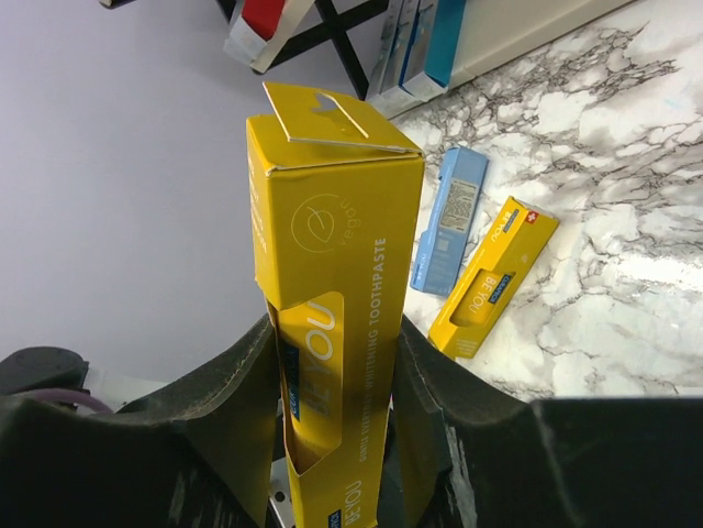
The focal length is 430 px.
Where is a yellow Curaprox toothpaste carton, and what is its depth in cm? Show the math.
Pixel: (503, 259)
Edges: (468, 266), (513, 294)
Size in the image = sqrt((513 - 468)^2 + (294 - 266)^2) = 53 px
True size: about 4.8 cm
Distance from the camera = focal length * true size / size in the image = 430 * 4.8 / 53 = 38.9 cm
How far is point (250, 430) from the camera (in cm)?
9.1
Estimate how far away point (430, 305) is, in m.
0.51
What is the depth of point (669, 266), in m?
0.29
